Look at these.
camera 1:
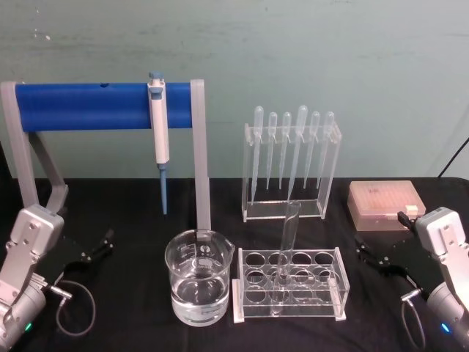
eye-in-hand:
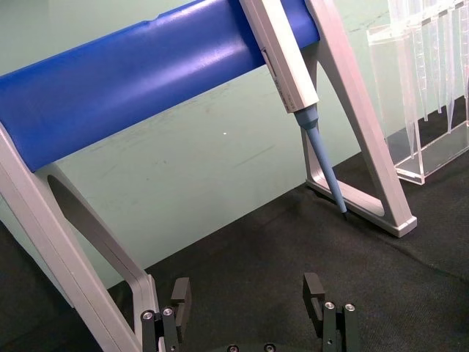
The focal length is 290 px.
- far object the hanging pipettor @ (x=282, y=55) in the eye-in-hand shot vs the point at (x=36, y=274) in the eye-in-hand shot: point at (x=36, y=274) in the eye-in-hand shot
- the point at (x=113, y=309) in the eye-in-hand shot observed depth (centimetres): 21.7
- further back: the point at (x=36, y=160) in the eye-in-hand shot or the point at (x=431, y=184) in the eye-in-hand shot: point at (x=431, y=184) in the eye-in-hand shot
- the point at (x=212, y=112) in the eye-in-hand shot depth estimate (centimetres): 67.0
